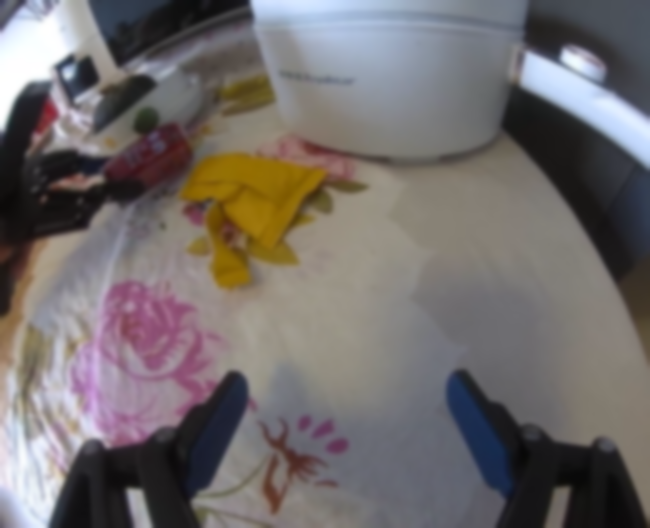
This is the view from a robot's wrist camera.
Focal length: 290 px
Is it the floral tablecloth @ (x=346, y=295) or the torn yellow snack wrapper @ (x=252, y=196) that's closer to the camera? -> Looks like the floral tablecloth.
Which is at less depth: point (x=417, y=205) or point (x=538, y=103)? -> Pretty sure it's point (x=417, y=205).
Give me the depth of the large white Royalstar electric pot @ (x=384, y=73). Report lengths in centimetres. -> About 14.5 cm.
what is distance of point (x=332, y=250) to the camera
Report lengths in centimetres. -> 17.6 cm.
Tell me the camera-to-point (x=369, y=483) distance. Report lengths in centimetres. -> Its depth is about 10.1 cm.
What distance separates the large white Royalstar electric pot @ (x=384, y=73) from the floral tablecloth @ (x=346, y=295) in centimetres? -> About 13.5 cm.
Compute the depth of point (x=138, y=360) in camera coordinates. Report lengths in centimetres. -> I'd say 15.6 cm.
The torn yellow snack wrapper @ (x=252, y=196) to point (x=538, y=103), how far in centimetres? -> It comes to 42.0 cm.
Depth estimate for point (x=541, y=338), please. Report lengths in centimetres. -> Looks like 12.1 cm.
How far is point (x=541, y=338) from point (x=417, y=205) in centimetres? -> 11.5 cm or so.
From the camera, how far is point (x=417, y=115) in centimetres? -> 16.8 cm, roughly.
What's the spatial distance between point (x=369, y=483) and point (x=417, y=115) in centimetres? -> Around 21.1 cm.
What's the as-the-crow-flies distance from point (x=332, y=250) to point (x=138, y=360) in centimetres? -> The distance is about 14.8 cm.
